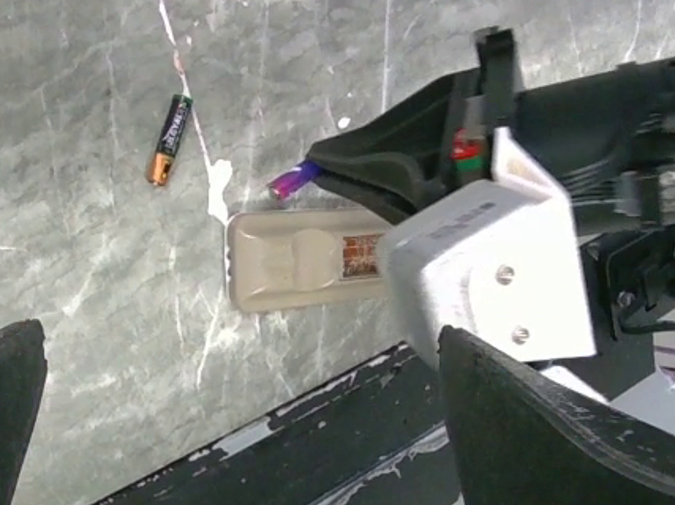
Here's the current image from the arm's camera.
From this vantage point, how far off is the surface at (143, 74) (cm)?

30.7 centimetres

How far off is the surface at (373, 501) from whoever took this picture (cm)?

40.3 centimetres

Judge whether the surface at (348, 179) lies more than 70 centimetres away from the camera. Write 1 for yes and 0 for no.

0

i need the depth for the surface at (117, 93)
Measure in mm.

301 millimetres

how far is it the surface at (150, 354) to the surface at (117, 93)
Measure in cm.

12.3 centimetres

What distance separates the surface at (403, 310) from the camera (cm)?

18.7 centimetres

